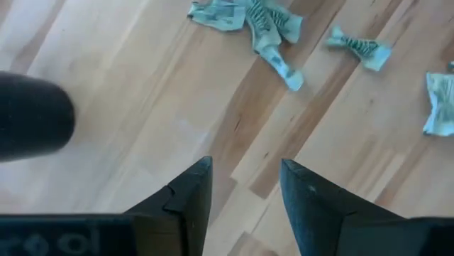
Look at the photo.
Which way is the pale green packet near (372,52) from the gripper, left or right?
Right.
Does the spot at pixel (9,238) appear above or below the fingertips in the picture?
Below.
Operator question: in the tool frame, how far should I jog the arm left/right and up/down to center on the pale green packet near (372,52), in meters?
Right: 0.126 m / up: 0.051 m.
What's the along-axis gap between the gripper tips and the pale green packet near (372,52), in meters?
About 0.131 m.
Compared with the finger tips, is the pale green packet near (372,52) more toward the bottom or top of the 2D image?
Top.
